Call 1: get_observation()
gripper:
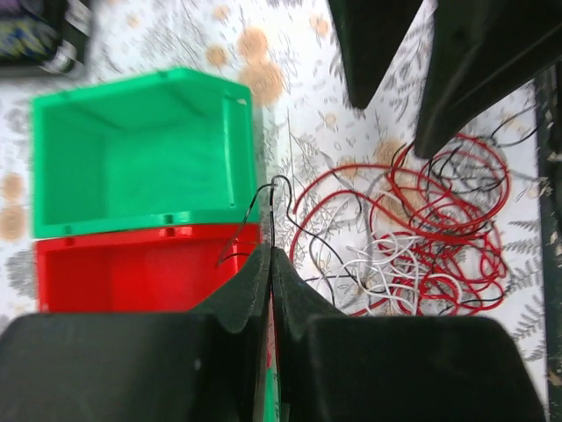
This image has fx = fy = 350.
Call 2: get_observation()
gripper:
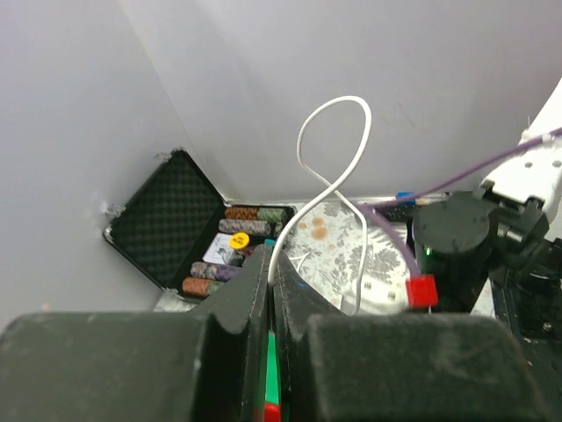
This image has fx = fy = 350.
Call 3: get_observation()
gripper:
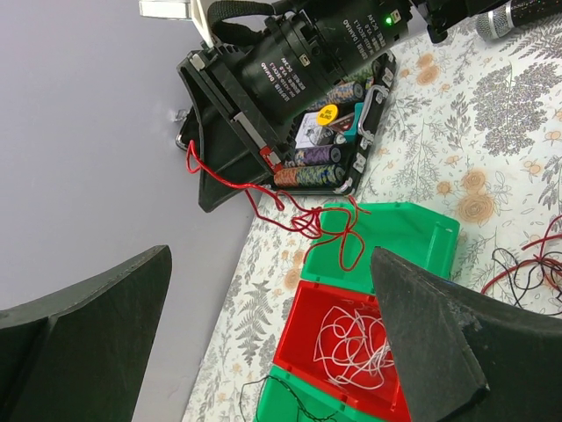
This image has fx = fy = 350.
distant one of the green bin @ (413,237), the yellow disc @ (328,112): yellow disc
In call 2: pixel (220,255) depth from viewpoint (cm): 83.9
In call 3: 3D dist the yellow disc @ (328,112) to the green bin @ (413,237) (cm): 34.0
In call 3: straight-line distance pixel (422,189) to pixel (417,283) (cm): 44.5
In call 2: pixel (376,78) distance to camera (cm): 69.1
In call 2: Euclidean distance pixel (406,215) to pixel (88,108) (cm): 69.5
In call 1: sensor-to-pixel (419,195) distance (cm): 29.5
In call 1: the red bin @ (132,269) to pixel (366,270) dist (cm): 22.6
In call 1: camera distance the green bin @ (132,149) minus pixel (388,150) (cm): 4.8
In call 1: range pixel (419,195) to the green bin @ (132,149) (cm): 28.1
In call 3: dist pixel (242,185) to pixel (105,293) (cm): 19.2
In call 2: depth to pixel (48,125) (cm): 60.7
